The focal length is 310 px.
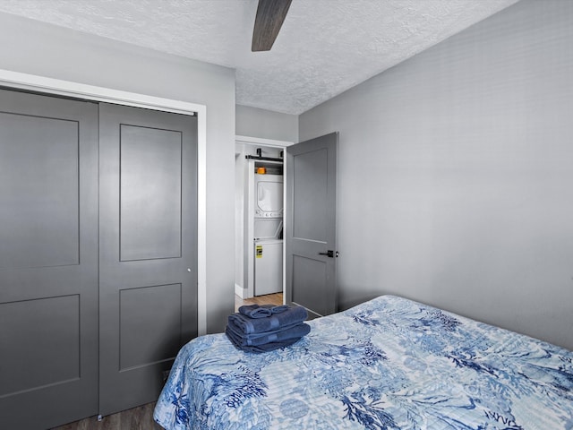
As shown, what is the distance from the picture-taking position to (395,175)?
254 cm

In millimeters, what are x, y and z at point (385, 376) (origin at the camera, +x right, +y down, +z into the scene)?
(420, 687, 1299)

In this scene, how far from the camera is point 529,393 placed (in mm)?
1156

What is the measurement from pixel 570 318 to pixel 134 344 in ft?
8.76

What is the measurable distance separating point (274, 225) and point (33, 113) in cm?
359

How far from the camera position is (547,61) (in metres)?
1.64

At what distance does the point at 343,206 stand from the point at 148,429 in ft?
7.78

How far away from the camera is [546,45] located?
1641 millimetres

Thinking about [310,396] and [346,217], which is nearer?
[310,396]

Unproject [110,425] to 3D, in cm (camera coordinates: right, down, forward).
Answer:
(-116, 139, 202)

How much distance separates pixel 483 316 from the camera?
191cm

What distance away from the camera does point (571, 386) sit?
1.21 m

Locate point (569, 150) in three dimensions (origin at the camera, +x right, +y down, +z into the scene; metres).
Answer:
(1.44, -0.33, 1.55)

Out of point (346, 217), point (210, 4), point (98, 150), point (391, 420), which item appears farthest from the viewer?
point (346, 217)

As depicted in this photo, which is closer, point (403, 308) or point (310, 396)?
point (310, 396)

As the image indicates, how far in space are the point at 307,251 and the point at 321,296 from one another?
51 centimetres

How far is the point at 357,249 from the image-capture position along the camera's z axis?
292 cm

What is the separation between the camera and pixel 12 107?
186cm

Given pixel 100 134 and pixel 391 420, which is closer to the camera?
pixel 391 420

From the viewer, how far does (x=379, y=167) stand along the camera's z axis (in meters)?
2.69

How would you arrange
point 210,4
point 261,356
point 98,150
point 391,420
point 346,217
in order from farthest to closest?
point 346,217
point 98,150
point 210,4
point 261,356
point 391,420

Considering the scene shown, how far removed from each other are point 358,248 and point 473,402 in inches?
72.8

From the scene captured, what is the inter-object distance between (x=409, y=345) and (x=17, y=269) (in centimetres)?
235
